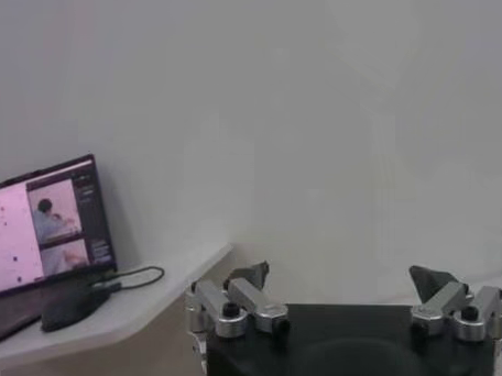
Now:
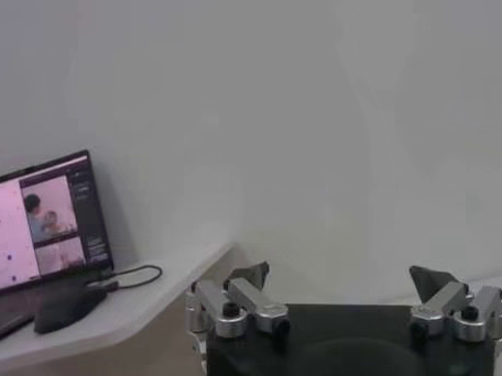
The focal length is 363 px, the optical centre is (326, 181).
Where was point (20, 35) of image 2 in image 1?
[28, 43]
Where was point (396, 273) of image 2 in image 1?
[393, 275]
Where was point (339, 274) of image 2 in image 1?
[337, 276]
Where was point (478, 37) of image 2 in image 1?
[472, 46]
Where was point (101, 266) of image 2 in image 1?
[105, 267]
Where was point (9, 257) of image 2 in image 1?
[15, 259]
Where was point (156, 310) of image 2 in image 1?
[159, 309]
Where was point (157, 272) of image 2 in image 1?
[160, 272]
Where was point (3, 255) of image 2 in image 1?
[9, 257]
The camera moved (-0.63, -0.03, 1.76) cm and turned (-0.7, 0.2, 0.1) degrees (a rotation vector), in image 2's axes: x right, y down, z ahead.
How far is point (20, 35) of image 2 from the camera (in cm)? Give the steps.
In image 1: (28, 43)
Lens distortion: small
Corrected for the turn = (28, 43) rotated by (0.7, -0.2, -0.1) degrees = (24, 38)
Disparity in x = 24 − 20 = 4 px, too small to triangulate
Depth by eye ≈ 73.4 cm
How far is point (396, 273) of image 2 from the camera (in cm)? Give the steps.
In image 1: (393, 275)
Lens distortion: small
Corrected for the turn = (393, 275) rotated by (0.7, -0.2, -0.1) degrees = (392, 270)
Disparity in x = 392 − 396 = -4 px, too small to triangulate
Depth by eye ≈ 70.7 cm
